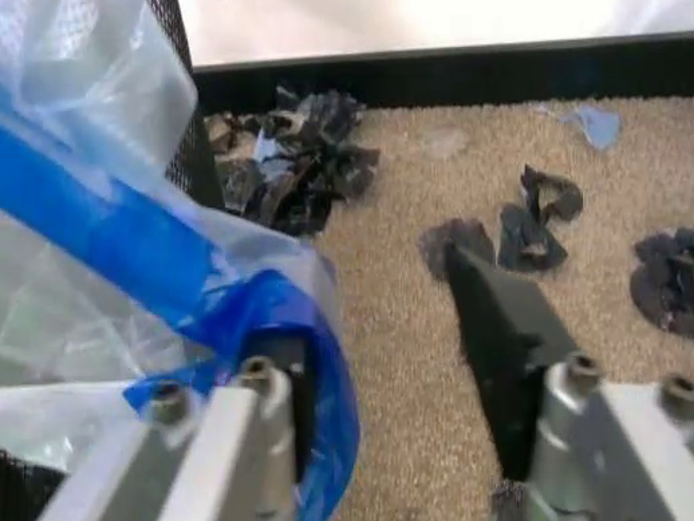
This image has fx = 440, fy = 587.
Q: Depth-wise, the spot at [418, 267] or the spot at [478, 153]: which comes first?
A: The spot at [418, 267]
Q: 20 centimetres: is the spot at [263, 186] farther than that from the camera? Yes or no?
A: Yes
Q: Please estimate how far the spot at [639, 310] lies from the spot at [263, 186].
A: Approx. 33 centimetres
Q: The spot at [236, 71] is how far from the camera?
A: Approx. 51 centimetres
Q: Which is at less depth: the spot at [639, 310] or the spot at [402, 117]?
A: The spot at [639, 310]
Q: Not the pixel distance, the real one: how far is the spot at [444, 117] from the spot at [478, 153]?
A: Approx. 6 centimetres
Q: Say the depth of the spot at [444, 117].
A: Approx. 48 centimetres
